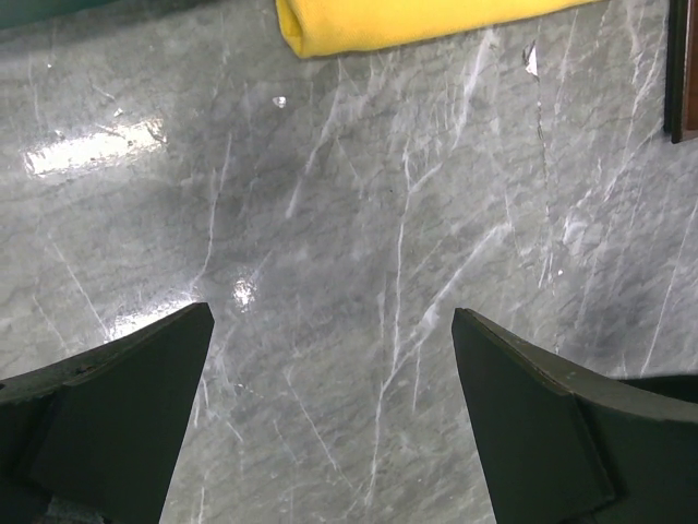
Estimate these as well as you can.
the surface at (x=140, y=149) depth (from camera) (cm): 22.6
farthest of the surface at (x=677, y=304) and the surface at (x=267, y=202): surface at (x=677, y=304)
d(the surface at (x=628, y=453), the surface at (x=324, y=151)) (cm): 22.9
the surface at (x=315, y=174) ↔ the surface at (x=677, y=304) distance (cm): 38.2
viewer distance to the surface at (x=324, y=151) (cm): 25.9
